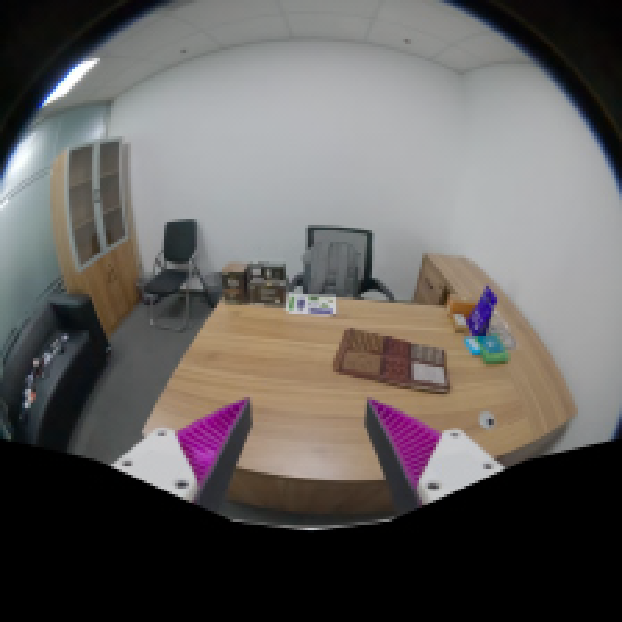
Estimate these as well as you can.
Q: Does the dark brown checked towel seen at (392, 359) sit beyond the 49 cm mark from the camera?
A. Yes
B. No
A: A. Yes
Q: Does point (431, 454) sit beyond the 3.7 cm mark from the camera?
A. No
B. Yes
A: B. Yes
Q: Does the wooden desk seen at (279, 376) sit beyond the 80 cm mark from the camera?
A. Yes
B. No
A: B. No
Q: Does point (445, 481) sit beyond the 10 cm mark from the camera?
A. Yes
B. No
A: B. No
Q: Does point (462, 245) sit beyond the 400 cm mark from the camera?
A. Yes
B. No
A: B. No
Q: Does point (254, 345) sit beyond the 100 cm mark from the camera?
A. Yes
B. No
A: B. No
